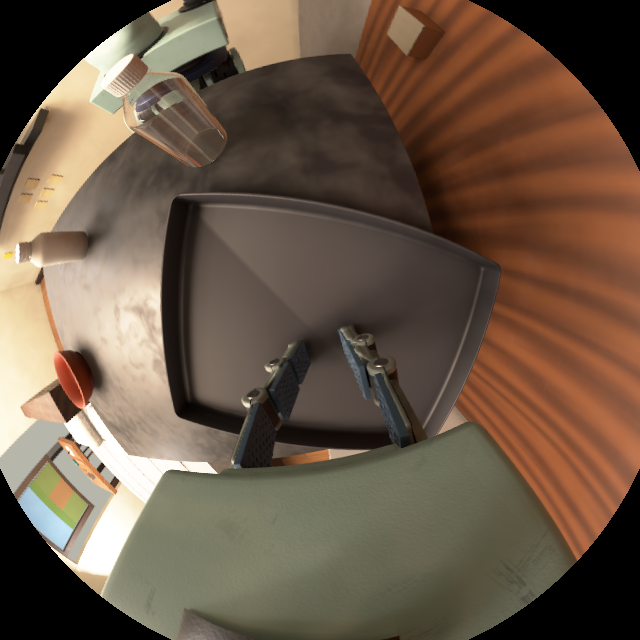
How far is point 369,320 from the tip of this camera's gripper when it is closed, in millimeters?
54

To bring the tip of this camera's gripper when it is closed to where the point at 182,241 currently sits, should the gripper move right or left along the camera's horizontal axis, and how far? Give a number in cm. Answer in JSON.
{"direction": "left", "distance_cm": 12.4}

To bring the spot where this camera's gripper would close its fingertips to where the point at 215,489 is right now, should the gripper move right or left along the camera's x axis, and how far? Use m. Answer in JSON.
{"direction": "left", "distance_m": 0.027}

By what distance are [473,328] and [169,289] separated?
294 mm

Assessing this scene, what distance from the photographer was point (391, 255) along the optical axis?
6.64 inches

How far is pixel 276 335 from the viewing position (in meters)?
0.184

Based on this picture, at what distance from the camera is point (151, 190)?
0.139 m

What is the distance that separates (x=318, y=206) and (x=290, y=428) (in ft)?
0.705

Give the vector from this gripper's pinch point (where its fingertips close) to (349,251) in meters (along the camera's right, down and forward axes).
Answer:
(0.023, -0.085, -0.001)

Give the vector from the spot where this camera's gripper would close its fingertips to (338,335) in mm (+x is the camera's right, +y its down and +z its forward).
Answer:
(15, -16, 19)

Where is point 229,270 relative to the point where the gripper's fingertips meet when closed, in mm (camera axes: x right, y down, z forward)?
(-78, -72, -1)

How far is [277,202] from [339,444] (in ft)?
0.766

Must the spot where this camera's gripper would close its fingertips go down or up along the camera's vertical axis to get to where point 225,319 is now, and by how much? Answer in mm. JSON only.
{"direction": "up", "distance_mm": 30}

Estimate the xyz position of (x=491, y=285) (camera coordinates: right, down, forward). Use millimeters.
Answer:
(169, -34, 160)

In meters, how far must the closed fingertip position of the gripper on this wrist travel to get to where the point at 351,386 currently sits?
0.059

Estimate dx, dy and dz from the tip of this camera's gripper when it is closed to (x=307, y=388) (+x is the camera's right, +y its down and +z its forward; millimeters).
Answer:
(-13, 38, 33)

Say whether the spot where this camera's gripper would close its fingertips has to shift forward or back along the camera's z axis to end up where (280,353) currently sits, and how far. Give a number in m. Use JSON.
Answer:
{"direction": "forward", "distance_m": 0.021}

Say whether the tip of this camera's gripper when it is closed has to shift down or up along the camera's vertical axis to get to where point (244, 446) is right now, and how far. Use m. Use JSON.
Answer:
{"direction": "down", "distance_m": 0.023}

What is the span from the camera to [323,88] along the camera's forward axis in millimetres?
119

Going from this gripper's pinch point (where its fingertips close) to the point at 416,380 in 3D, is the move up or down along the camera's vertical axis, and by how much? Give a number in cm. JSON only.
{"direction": "down", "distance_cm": 3.5}
